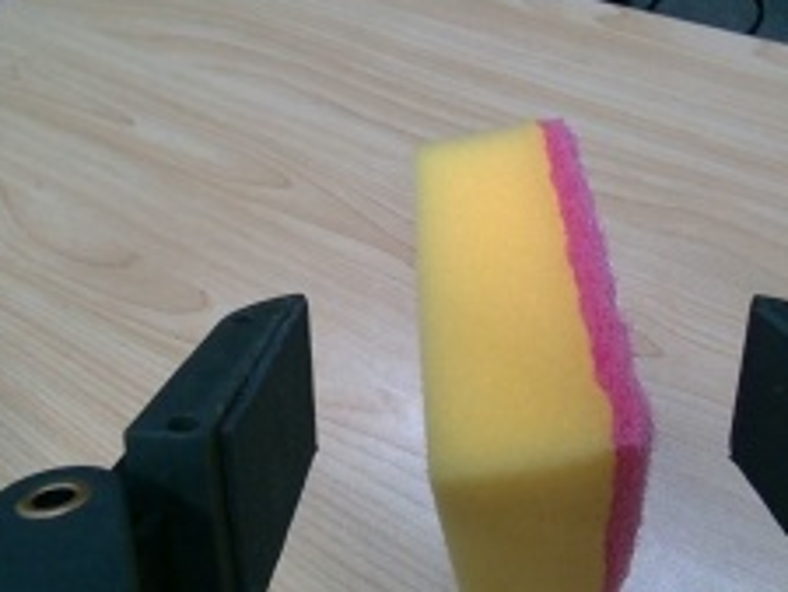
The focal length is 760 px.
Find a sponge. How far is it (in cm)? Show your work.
Location: (534, 401)
Edge pixels: (429, 418), (641, 389)
Size in the image = sqrt((641 - 429)^2 + (418 - 389)^2) = 214 px
Physical size: about 2.8 cm
Distance from the camera = focal length * physical size / size in the image = 760 * 2.8 / 214 = 9.9 cm
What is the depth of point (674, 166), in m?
0.289
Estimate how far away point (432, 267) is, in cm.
11.9
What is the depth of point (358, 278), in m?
0.271
